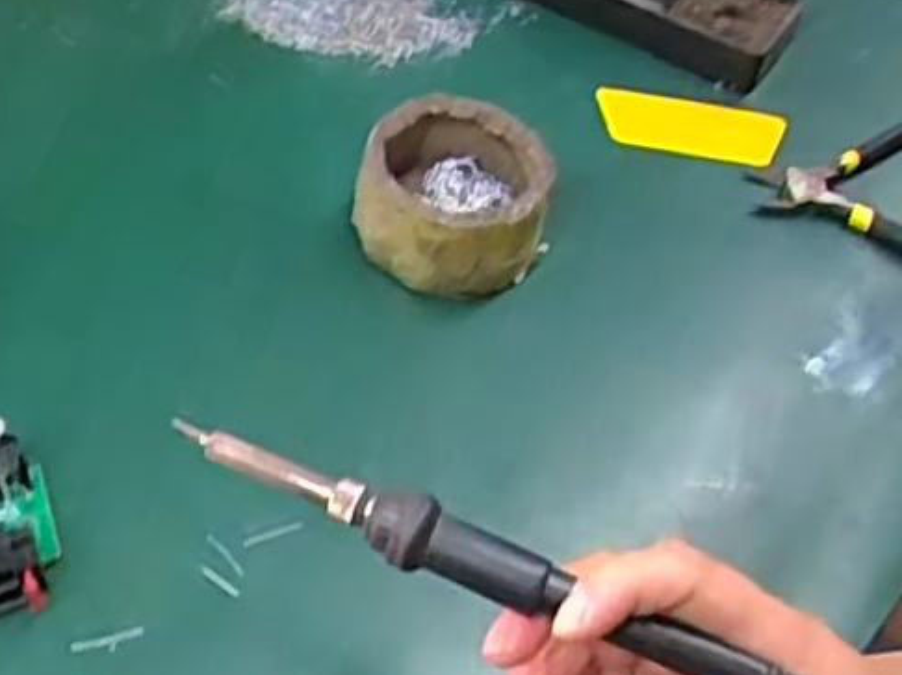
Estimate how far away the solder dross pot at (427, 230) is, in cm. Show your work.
Edge pixels: (353, 194), (552, 194)
Physical size ≈ 9.0 cm
Apparent size = 552 − 353 = 199 px
Focal length ≈ 1100 px
Depth = focal length × physical size / apparent size = 1100 × 9.0 / 199 = 49.7 cm
